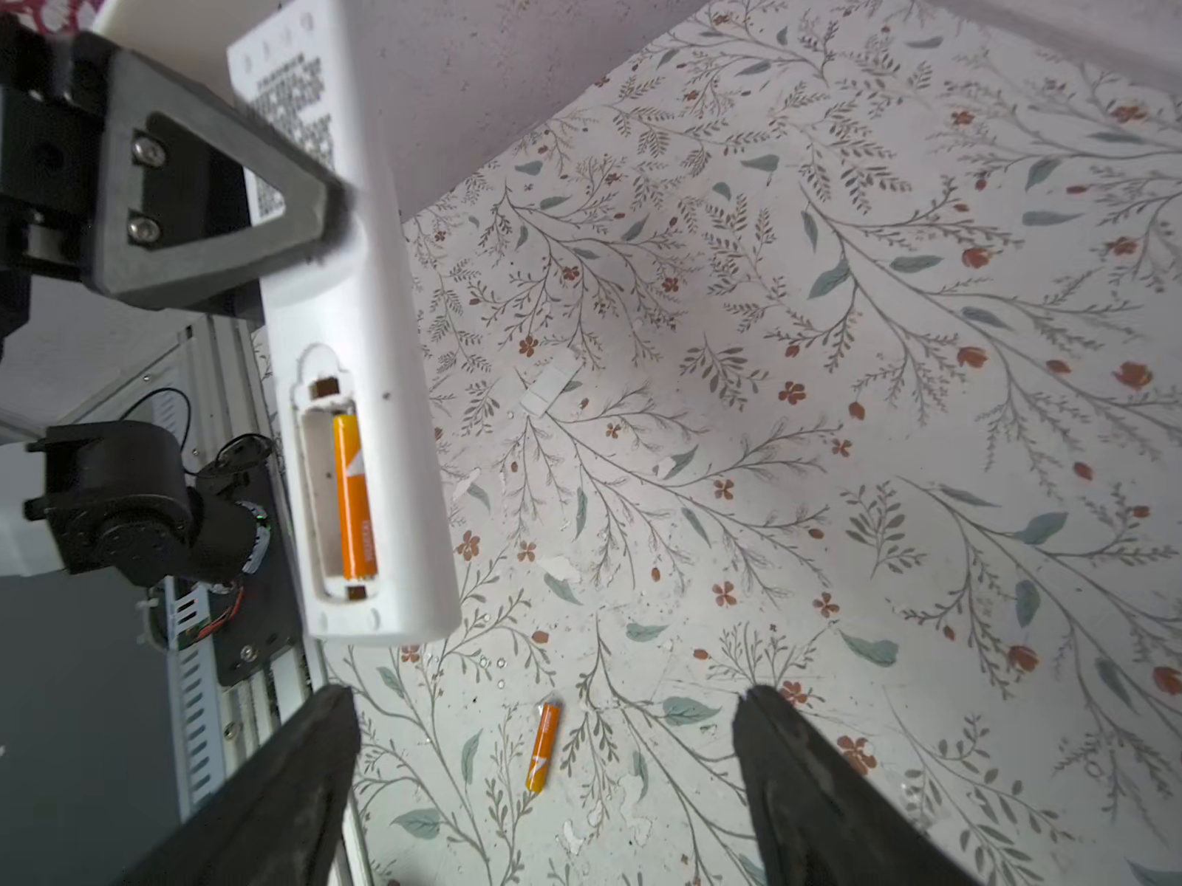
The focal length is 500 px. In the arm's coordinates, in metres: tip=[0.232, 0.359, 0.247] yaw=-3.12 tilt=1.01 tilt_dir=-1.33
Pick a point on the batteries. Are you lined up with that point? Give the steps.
Batteries: pixel (354, 497)
Where the gripper would land if lowered straight down: (672, 718)
Gap right in the picture ≈ -0.059 m
Gap up in the picture ≈ 0.051 m
Picture right, in the arm's axes = (cos(yaw), sin(yaw)) = (cos(-3.12), sin(-3.12)) = (-1.000, -0.022)
Picture up, in the arm's axes = (-sin(yaw), cos(yaw)) = (0.022, -1.000)
Move = gap right × picture right + gap up × picture up = -0.059 × (-1.000, -0.022) + 0.051 × (0.022, -1.000) = (0.060, -0.050) m
Target = tip + move = (0.232, 0.359) + (0.060, -0.050) = (0.292, 0.309) m
Distance to move = √(0.060² + (-0.050)²) = 0.078 m
Lined up (within 0.02 m)? 0.078 ≥ 0.02, so no
